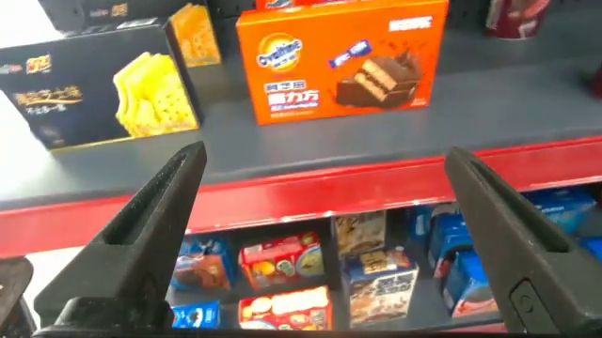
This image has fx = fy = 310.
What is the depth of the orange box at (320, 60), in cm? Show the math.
Actual size ≈ 16.6 cm
Edges: (245, 69), (440, 48)
Apparent size = √((440 - 245)² + (69 - 48)²) = 196 px
Distance from the camera = focal length · actual size / apparent size = 310 · 16.6 / 196 = 26.3 cm
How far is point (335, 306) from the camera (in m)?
0.53
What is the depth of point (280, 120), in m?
0.29
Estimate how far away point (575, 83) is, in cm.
31.9
